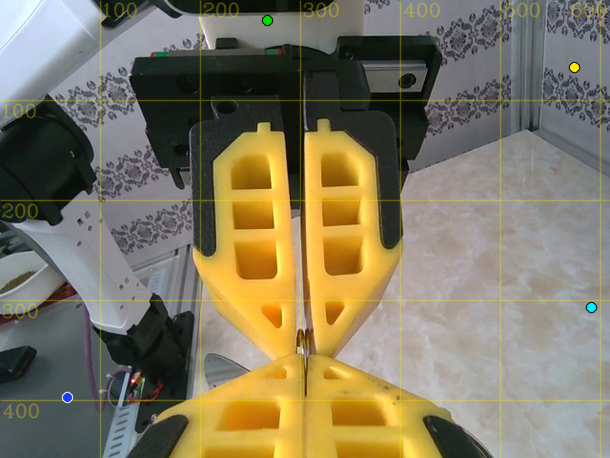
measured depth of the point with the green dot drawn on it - 13.0 cm.
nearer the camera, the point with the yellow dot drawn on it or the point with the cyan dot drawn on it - The point with the cyan dot drawn on it.
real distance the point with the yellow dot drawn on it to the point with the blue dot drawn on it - 100.9 cm.
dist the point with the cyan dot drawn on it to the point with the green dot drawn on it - 49.7 cm.
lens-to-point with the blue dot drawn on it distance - 61.2 cm.
